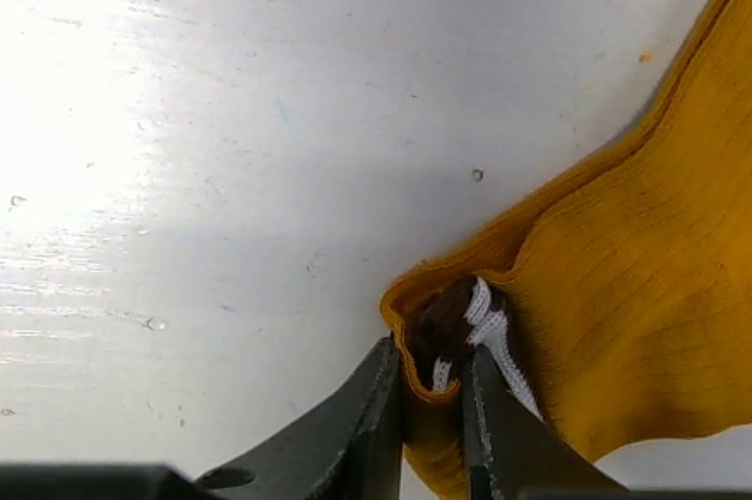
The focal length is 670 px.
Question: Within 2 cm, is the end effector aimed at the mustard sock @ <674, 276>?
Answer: No.

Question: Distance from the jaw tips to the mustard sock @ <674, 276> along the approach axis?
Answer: 0.9 in.

